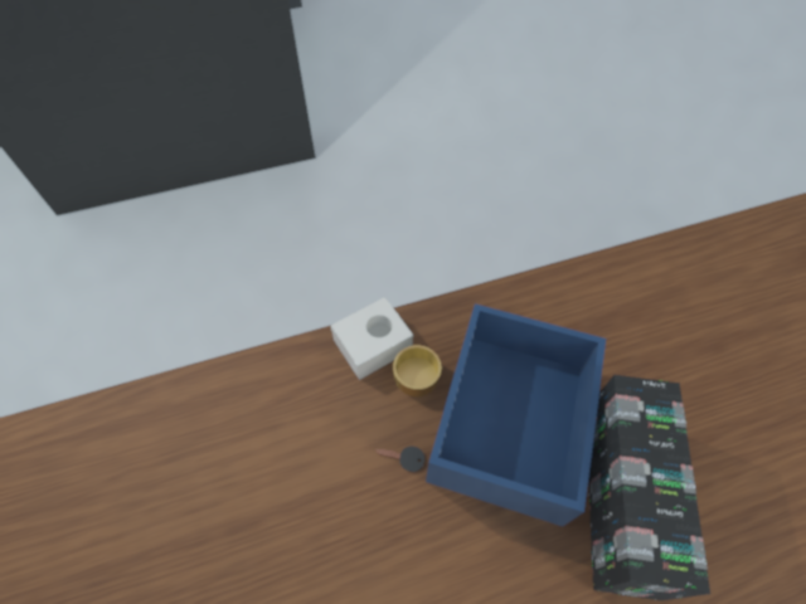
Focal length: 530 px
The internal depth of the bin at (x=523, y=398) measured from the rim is 66 mm.
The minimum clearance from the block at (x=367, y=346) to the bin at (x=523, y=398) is 59 mm.
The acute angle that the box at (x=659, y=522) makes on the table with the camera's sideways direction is 82°.
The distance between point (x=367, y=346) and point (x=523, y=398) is 185 mm.
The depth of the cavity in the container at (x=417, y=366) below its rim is 23 mm.
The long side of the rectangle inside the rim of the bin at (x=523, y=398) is 169 mm.
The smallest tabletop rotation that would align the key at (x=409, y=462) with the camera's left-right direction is 5°.
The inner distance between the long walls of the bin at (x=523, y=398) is 129 mm.
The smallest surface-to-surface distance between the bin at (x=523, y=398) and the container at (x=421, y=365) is 17 mm.
